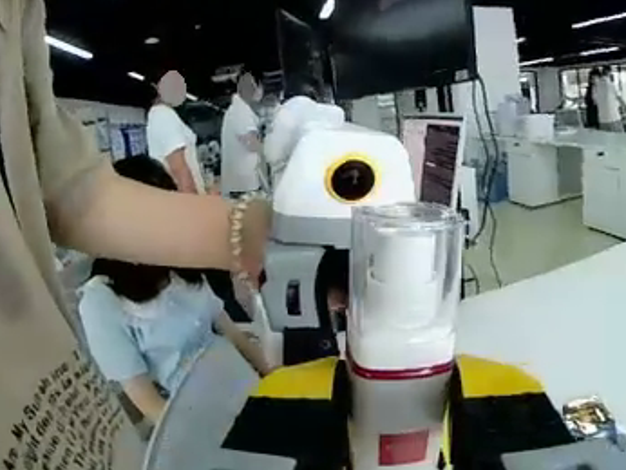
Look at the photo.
[request] Can you tell how far the surface at x=310, y=80 is from the camera? Tell me briefly.
[reply] Approximately 64.8 in.
[request] How far back from the lens is the surface at x=342, y=230? Tell me briefly.
[reply] Estimated at 8.0 in.
[request] How far apart, point to point, are the surface at x=342, y=230 and the surface at x=366, y=429? Tell me briefly.
[reply] About 4.7 in, straight-line.
[request] Please give distance of the surface at x=588, y=268 from the surface at x=357, y=277. Tell me briefly.
[reply] Straight line: 34.1 in.
[request] Tell me how far into the scene the surface at x=445, y=310 sits, measured from the camera. Tell me briefly.
[reply] Approximately 3.6 in.
[request] Looking from the camera, how much further away is the surface at x=588, y=268 than the surface at x=357, y=277? Tell me briefly.
[reply] 24.0 in more distance.
[request] Report the depth value at the surface at x=366, y=429. Tell me briefly.
[reply] Close to 4.0 in.
[request] depth from camera for the surface at x=132, y=132
Tell me briefly.
[reply] That's 213.2 in.
